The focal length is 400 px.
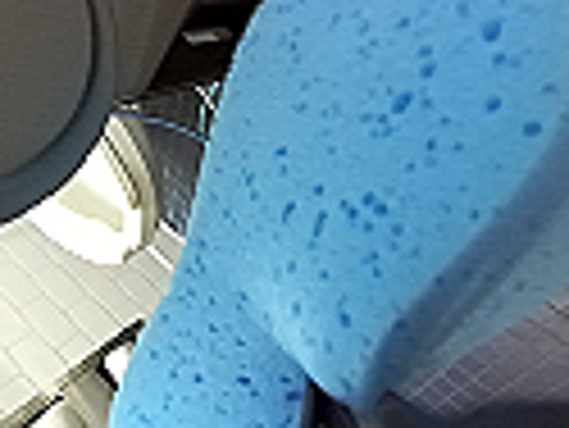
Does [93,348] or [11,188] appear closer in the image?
[11,188]

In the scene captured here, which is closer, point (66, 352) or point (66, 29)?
point (66, 29)

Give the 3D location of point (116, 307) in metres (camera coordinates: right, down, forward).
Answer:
(-0.468, 0.260, 1.086)

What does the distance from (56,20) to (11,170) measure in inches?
1.81

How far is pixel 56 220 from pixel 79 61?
75.7cm

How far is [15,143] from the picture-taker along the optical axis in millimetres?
112

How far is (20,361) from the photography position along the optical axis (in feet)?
3.130

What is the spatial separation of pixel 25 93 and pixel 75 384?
1.049 metres

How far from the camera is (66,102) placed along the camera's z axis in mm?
122

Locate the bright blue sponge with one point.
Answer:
[389,207]

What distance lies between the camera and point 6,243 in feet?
3.648

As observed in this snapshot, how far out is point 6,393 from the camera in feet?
2.994

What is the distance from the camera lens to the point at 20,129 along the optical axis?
112mm

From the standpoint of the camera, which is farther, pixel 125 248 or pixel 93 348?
pixel 93 348

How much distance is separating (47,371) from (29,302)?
0.645 ft

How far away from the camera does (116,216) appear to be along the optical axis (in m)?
0.738

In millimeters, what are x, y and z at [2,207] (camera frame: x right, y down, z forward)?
(-83, -2, 114)

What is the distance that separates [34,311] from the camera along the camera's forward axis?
40.38 inches
